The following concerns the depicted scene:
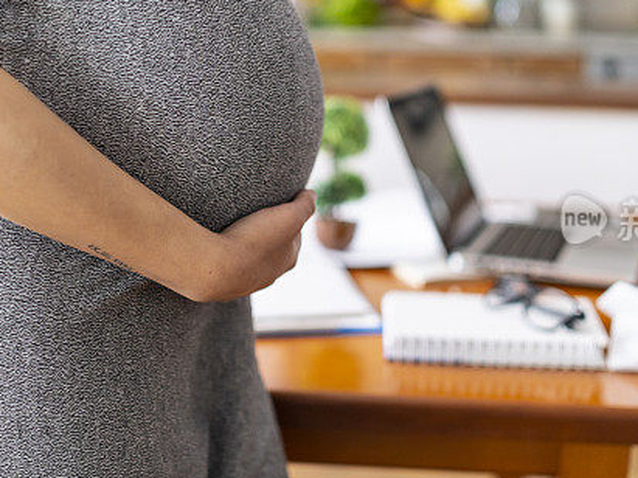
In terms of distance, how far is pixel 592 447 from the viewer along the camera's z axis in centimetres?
111

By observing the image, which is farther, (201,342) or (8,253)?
(201,342)

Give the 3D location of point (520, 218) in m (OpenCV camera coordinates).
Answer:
(0.34, -0.04, 1.81)

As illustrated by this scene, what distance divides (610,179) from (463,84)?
1.43 feet

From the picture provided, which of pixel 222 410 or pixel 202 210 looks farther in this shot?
pixel 222 410

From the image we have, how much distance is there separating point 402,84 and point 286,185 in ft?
6.20

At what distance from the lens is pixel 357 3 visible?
196 inches

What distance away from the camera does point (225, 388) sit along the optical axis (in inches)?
36.6

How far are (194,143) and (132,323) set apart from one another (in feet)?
0.44

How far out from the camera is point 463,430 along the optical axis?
3.61 ft

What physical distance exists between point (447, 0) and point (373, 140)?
2672mm

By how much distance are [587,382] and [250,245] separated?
0.53m

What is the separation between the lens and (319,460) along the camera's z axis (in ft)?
3.77

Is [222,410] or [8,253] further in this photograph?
[222,410]

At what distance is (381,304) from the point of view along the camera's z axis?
1404 mm

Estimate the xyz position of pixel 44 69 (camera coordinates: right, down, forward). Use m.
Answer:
(-0.18, -0.11, 0.69)

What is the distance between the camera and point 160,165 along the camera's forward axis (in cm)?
74

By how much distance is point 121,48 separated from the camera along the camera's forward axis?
0.70 metres

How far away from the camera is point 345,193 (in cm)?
166

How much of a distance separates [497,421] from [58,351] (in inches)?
20.8

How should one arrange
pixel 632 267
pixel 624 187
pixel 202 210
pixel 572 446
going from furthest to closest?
pixel 624 187
pixel 632 267
pixel 572 446
pixel 202 210

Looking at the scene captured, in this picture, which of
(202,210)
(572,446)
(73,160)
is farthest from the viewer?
(572,446)

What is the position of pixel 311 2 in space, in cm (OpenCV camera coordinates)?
(-4, -119, 539)
